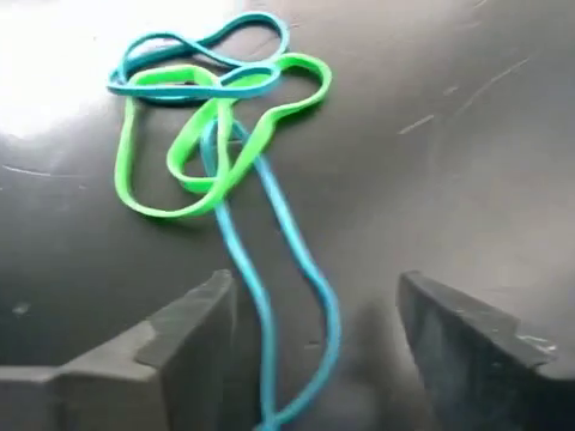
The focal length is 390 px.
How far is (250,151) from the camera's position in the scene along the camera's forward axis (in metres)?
0.143

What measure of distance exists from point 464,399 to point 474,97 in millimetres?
123

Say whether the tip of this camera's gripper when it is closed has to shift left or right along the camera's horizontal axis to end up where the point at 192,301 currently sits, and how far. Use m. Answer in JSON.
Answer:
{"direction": "left", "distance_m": 0.030}

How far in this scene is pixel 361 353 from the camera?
0.393 feet

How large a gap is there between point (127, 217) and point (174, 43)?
0.259 ft

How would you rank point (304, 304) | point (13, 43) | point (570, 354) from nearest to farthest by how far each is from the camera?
point (570, 354), point (304, 304), point (13, 43)

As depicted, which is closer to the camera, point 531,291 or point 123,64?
point 531,291

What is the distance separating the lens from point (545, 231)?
135 millimetres

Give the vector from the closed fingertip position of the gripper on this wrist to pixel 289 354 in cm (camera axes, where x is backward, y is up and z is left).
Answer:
(-1.0, -2.3, 0.8)

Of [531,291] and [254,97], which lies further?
[254,97]

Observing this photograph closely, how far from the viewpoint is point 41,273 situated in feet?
0.429

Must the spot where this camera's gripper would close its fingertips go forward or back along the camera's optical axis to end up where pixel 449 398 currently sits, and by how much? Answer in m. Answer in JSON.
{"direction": "back", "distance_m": 0.030}

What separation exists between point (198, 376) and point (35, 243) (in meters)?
0.096

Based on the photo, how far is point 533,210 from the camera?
5.41 inches

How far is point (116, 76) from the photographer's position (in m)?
0.160

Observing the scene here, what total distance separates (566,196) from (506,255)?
0.112 feet

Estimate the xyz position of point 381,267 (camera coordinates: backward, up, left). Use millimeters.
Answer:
(-130, -17, -31)

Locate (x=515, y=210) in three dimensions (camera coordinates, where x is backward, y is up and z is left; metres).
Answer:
(-0.138, 0.002, -0.081)

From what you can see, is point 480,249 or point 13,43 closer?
point 480,249

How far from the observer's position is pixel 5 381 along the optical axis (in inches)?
1.36

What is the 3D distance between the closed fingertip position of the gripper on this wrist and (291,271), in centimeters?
2.1

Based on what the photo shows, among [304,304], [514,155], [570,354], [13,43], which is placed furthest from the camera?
[13,43]

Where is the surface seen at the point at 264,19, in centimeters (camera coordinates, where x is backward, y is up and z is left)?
(-16.9, 8.5, 1.0)

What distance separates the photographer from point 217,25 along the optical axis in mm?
169

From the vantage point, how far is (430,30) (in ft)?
0.554

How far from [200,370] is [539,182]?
0.441 ft
